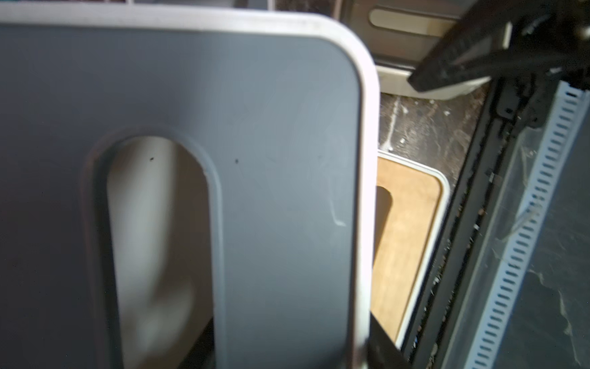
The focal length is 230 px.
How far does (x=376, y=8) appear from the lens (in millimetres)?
259

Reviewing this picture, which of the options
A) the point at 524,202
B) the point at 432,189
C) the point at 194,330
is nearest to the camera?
the point at 194,330

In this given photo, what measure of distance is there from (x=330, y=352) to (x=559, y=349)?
486 millimetres

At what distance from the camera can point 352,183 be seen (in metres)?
0.067

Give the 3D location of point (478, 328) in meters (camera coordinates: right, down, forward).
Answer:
(0.270, 0.198, 0.340)

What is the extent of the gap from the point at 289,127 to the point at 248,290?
0.153 ft

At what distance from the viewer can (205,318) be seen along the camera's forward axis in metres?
0.081

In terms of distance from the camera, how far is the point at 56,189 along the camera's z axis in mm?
60

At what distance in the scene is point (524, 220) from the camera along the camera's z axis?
0.331 meters

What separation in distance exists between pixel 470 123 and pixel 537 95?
8.7cm

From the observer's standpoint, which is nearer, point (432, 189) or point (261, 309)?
point (261, 309)

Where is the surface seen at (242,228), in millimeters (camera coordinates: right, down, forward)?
(-15, 12, 66)

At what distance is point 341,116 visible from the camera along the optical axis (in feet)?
0.209

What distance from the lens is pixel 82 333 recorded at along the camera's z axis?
0.069 metres

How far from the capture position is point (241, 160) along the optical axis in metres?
0.062

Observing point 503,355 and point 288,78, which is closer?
point 288,78

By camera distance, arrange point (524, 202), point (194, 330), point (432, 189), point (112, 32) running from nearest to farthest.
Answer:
point (112, 32) → point (194, 330) → point (432, 189) → point (524, 202)

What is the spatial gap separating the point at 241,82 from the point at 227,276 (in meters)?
0.052

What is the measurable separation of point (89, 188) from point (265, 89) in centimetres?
5.3

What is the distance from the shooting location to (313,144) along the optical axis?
64 millimetres

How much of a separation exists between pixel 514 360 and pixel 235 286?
1.589 ft

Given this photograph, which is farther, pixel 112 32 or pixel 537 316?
pixel 537 316

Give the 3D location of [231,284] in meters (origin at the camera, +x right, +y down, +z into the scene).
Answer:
(-0.019, 0.028, 0.068)
